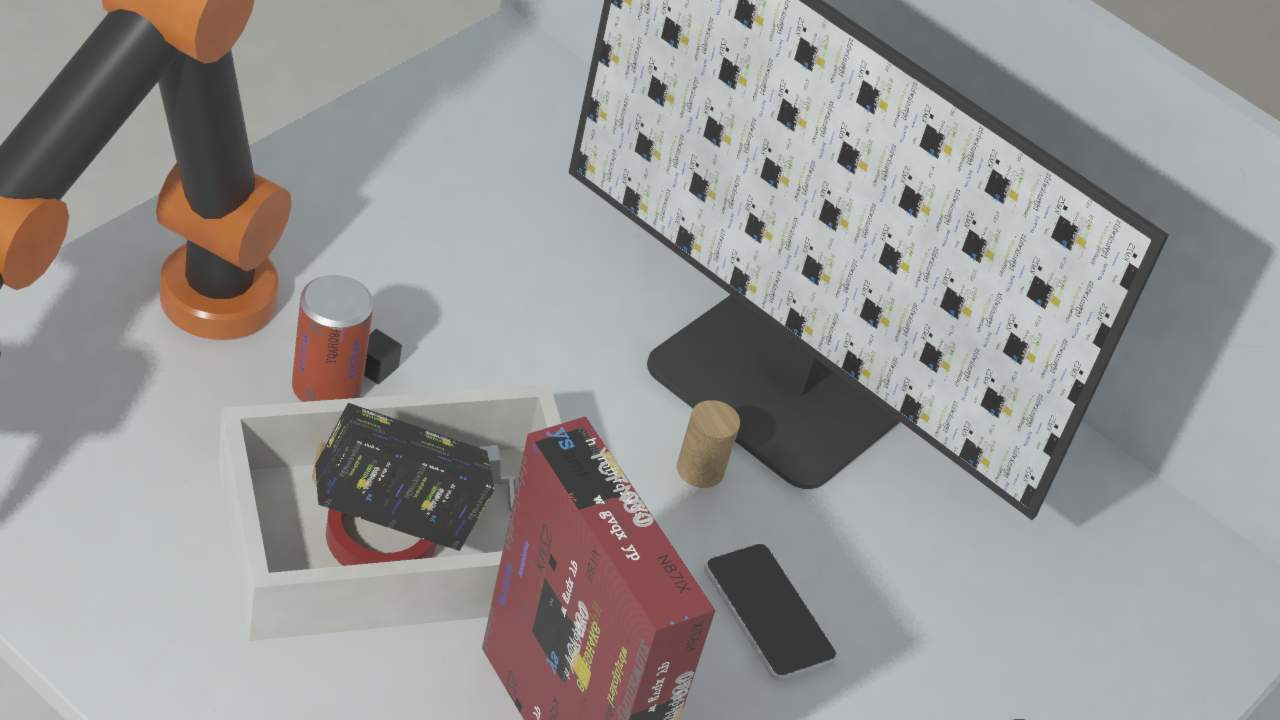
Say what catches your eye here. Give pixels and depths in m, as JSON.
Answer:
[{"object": "monitor", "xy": [857, 241], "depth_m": 2.116}, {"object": "can", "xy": [332, 339], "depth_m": 2.104}]

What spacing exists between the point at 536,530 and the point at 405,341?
0.455 metres

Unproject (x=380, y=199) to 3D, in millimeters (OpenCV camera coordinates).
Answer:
(-265, -164, 2387)

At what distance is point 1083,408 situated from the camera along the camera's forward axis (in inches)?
79.81

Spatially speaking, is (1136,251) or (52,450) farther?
(52,450)

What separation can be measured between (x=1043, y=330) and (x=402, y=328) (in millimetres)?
633

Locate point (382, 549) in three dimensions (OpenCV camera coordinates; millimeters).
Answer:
(-229, 169, 2077)

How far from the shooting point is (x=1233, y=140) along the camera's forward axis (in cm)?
206.2

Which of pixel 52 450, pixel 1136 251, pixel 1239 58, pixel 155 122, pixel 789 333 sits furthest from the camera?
pixel 1239 58

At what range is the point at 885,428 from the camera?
89.69 inches

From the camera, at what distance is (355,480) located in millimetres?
1964

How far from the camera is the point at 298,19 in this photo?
3.646 meters

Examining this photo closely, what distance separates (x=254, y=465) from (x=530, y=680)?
0.350 metres

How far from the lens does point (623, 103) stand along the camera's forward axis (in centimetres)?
224.2

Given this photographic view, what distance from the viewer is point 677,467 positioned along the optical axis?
2205mm

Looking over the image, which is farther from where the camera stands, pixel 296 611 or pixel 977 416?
pixel 977 416

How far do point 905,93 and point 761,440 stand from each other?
1.335ft

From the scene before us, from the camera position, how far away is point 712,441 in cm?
214.9
